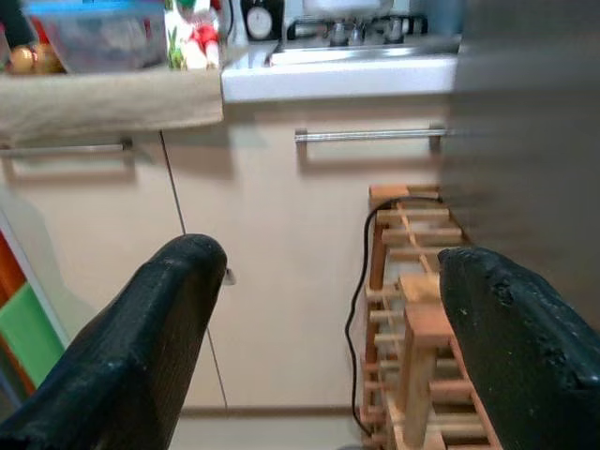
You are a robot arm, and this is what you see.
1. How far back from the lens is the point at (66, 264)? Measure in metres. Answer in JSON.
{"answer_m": 0.649}
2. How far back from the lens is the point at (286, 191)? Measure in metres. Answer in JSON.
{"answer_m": 0.560}
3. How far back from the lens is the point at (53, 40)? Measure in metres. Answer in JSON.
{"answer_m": 0.485}
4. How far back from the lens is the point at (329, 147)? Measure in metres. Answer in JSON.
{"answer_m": 0.523}
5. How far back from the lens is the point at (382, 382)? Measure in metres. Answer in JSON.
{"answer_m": 0.671}
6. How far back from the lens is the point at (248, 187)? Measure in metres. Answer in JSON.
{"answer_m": 0.559}
